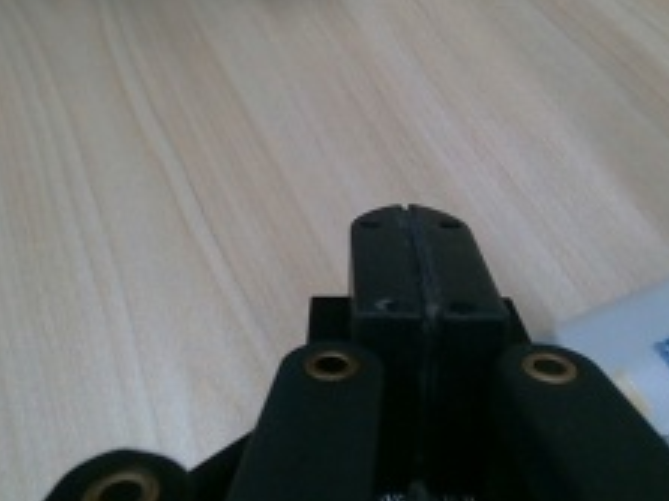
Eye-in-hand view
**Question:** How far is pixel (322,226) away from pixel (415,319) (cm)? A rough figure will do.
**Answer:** 8 cm

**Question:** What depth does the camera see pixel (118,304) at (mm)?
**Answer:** 153 mm

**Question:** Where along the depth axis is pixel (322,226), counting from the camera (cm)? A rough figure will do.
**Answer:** 15 cm

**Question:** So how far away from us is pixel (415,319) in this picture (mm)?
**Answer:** 77 mm

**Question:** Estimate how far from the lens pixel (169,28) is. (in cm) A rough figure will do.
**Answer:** 19 cm

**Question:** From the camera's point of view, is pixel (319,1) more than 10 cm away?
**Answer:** yes

